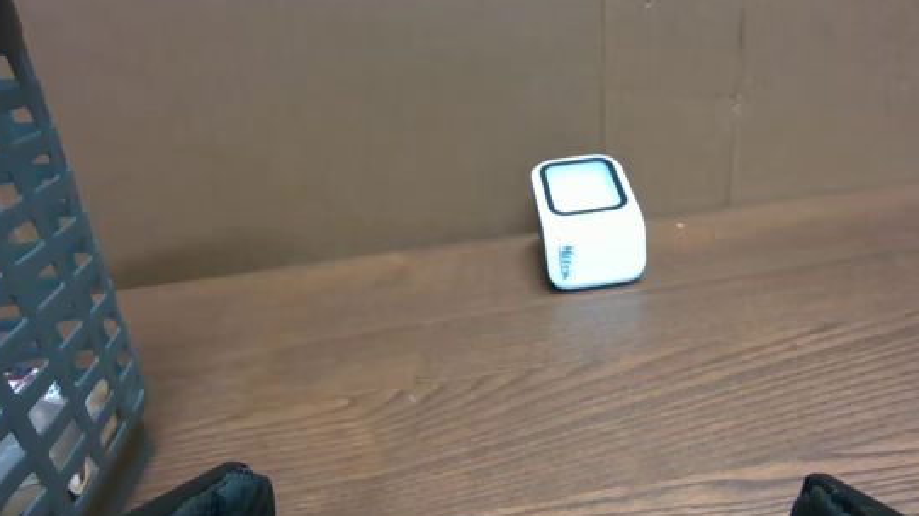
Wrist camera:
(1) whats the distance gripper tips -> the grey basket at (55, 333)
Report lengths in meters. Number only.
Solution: 0.286
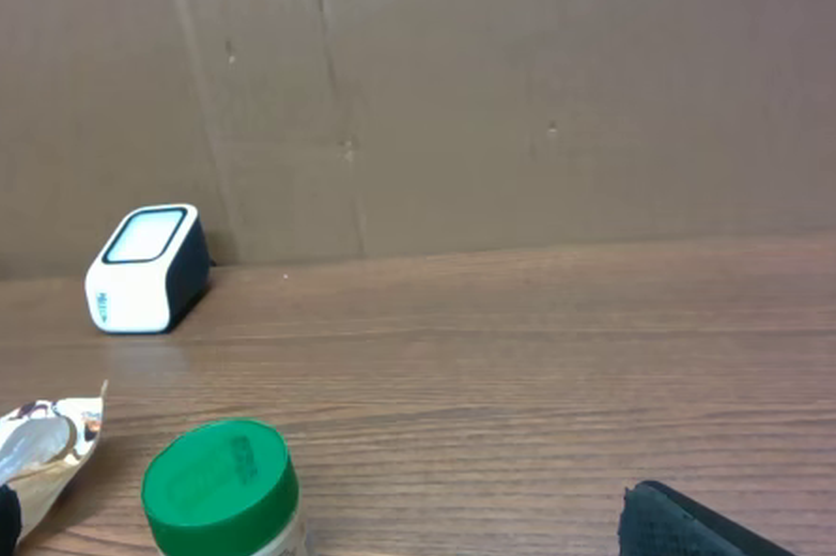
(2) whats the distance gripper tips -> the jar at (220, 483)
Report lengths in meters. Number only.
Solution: 0.175
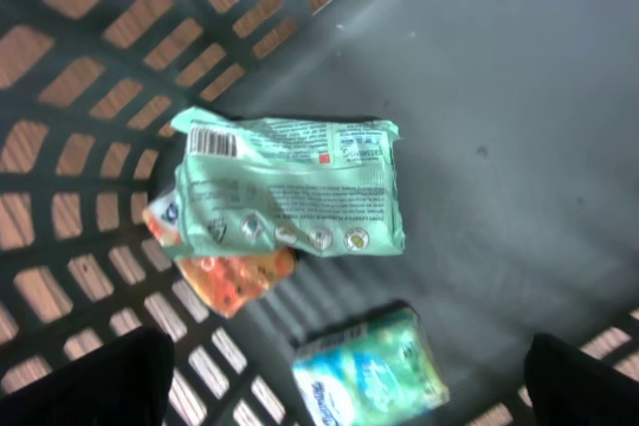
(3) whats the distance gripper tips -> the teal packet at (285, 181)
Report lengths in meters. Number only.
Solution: 0.116
